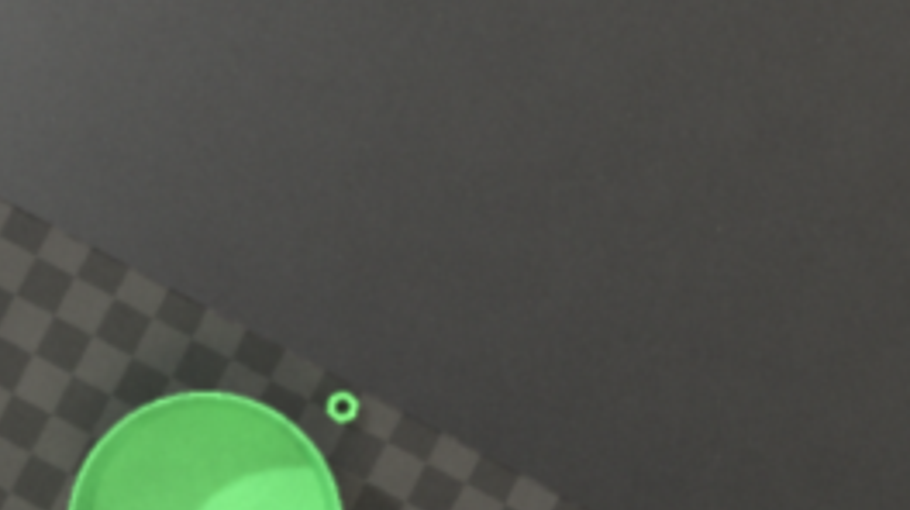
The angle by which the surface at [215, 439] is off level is 0°.
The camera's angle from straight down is 6°.
